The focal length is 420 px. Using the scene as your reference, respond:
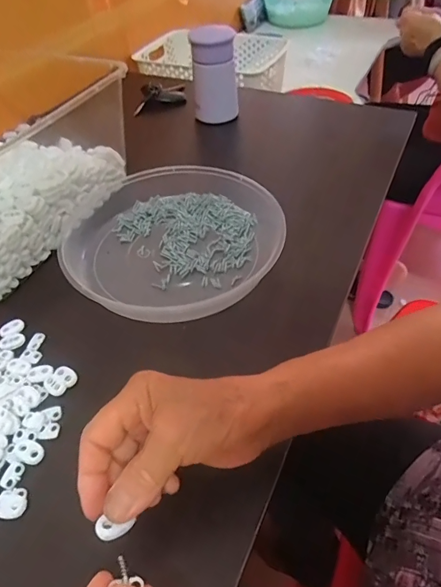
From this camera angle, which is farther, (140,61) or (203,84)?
(140,61)

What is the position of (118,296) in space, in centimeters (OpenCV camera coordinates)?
(-10.6, 0.4, 43.6)

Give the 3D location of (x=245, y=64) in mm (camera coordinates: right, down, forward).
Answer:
(59, -545, 1002)

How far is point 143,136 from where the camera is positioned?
29.91 inches

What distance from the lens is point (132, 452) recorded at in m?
0.271

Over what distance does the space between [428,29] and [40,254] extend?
91.7cm

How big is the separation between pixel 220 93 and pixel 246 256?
0.363 meters

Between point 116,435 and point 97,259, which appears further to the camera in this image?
point 97,259

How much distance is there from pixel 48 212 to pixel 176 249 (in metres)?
0.142

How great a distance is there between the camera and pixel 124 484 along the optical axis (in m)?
0.239

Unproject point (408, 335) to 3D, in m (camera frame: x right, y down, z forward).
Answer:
(0.134, 0.030, 0.301)

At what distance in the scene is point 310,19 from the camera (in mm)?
1418

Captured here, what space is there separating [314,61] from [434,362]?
3.900 ft

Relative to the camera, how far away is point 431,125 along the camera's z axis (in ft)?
3.512

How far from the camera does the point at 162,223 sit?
511 mm

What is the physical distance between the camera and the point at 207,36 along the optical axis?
0.627 metres

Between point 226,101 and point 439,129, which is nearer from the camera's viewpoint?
point 226,101

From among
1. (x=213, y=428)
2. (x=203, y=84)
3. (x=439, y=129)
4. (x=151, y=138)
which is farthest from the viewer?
(x=439, y=129)

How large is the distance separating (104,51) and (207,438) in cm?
93.8

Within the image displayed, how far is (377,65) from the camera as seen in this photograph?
1653 millimetres

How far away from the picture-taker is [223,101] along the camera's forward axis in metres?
0.693

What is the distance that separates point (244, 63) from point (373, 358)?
0.928 meters

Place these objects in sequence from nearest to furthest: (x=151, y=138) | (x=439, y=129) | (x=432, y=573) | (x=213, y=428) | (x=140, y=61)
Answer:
(x=213, y=428) < (x=432, y=573) < (x=151, y=138) < (x=140, y=61) < (x=439, y=129)
